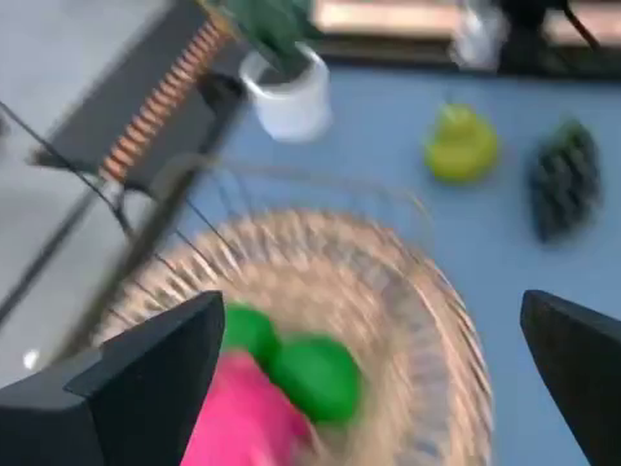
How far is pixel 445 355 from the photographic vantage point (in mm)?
355

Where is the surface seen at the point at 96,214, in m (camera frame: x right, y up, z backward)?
(-0.854, 0.074, -1.720)

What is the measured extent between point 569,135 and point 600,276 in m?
0.152

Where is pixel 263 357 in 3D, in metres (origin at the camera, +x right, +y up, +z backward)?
(-0.038, -0.103, -0.347)

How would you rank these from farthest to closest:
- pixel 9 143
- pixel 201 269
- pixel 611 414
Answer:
pixel 9 143, pixel 201 269, pixel 611 414

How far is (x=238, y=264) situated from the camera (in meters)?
0.453

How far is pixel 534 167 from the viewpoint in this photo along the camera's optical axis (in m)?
0.437

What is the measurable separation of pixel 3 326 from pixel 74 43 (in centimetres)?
181.9

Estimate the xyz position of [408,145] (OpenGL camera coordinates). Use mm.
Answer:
(121, 107, -510)

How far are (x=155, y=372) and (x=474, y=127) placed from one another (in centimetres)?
40.7

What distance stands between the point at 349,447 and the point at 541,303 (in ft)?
0.940

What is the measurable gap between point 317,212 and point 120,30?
103.62 inches

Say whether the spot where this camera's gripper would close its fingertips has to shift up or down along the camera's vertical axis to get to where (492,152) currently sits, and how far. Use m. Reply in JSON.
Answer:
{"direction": "up", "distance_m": 0.105}

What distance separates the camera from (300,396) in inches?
12.65

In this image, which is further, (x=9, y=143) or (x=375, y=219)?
(x=9, y=143)

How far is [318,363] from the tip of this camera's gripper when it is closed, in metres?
0.237

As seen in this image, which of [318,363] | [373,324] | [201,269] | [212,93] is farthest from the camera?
[212,93]

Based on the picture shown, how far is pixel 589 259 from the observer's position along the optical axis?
0.386 m

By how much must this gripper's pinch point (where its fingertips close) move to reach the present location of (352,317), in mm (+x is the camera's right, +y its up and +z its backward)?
(24, -61, -288)

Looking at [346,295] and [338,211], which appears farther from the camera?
[338,211]

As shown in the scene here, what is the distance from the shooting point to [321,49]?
624 millimetres

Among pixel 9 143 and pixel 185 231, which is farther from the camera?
pixel 9 143

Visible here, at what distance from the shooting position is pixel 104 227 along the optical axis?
5.483 feet

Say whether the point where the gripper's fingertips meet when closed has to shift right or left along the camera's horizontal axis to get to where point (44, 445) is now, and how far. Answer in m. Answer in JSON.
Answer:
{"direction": "left", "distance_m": 0.049}

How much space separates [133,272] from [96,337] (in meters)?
0.075

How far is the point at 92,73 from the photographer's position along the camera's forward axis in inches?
91.65

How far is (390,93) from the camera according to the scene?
0.570 meters
